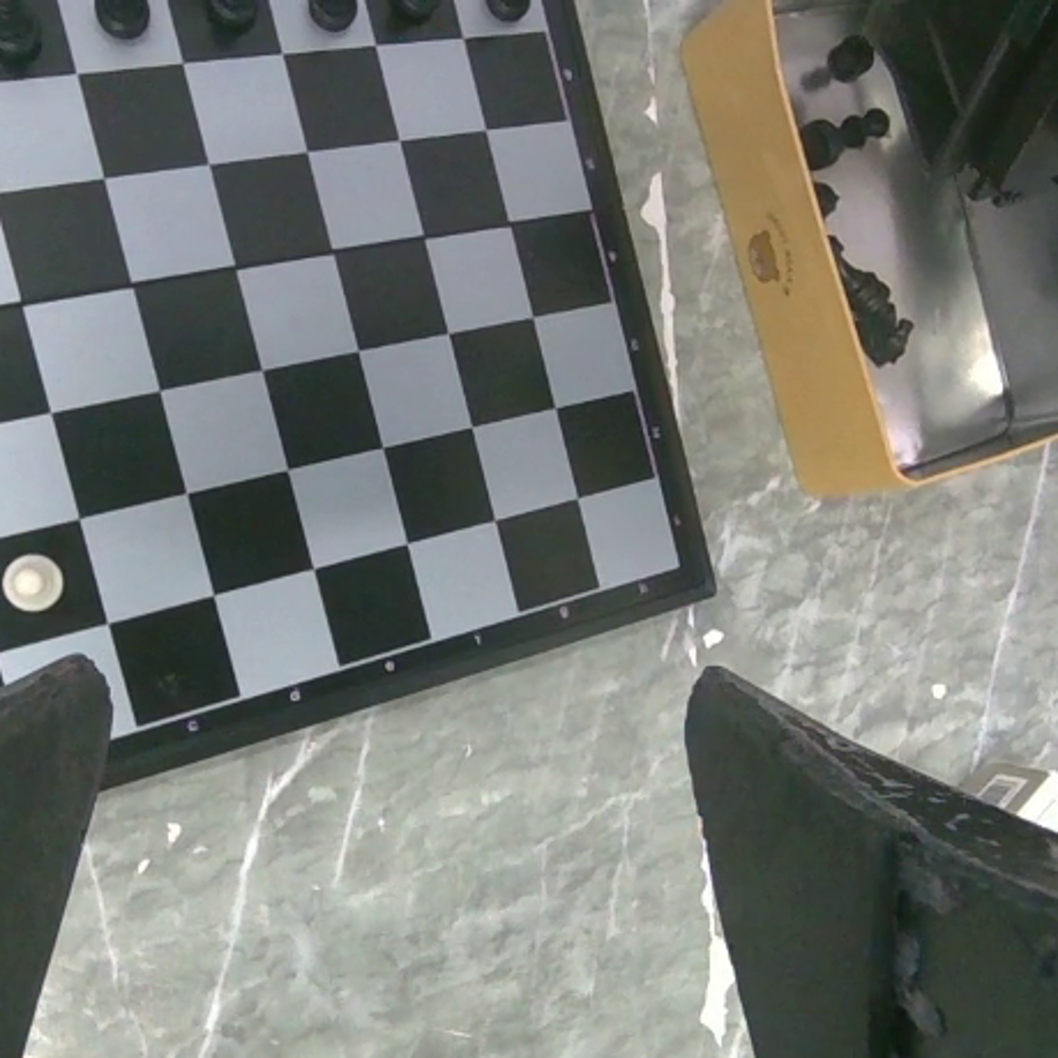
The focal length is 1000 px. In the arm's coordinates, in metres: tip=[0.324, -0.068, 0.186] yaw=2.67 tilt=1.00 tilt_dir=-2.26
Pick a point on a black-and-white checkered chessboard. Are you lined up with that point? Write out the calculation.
Black-and-white checkered chessboard: at (180, 300)
Going straight down, the gripper lands at: (241, 650)
Gap right in the image ≈ -0.021 m
Gap up in the image ≈ 0.105 m
Image right, in the arm's axes = (cos(yaw), sin(yaw)) = (cos(2.67), sin(2.67)) = (-0.891, 0.454)
Image up, in the arm's axes = (-sin(yaw), cos(yaw)) = (-0.454, -0.891)
Move = gap right * image right + gap up * image up = -0.021 * (-0.891, 0.454) + 0.105 * (-0.454, -0.891) = (-0.029, -0.103) m
New position = tip + move = (0.324, -0.068) + (-0.029, -0.103) = (0.295, -0.171) m
Distance to move = sqrt((-0.029)^2 + (-0.103)^2) = 0.107 m
Lined up (within 0.02 m)? 0.107 >= 0.02, so no
